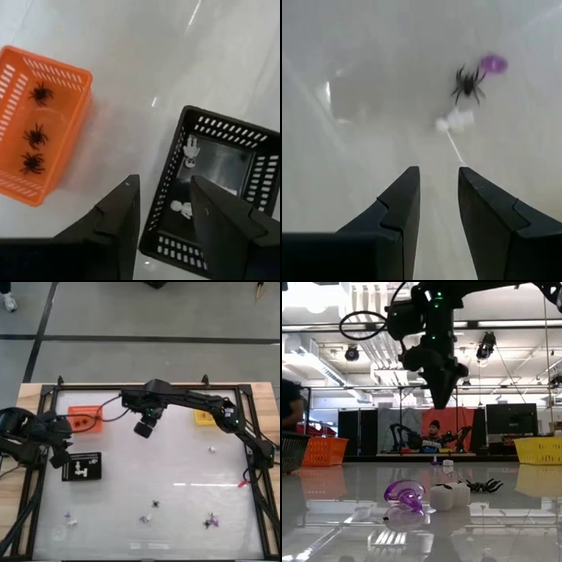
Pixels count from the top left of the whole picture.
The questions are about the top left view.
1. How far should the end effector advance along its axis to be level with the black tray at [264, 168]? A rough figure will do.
15 centimetres
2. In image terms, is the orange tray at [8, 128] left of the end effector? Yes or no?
yes
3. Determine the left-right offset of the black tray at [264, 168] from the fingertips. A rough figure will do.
12 centimetres right
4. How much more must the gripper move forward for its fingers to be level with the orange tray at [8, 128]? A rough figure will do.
21 centimetres
